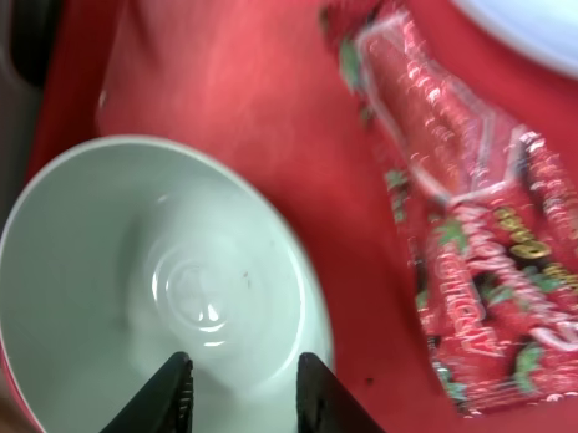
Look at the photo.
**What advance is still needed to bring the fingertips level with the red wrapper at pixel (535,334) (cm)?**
About 2.3 cm, forward only.

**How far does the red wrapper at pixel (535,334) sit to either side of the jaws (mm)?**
My estimate is 86 mm right.

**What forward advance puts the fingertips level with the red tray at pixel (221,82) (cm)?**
Around 8.3 cm to go.

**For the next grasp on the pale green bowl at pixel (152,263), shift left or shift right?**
Easy: left.

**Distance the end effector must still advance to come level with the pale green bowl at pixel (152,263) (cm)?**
About 7.1 cm, forward only.

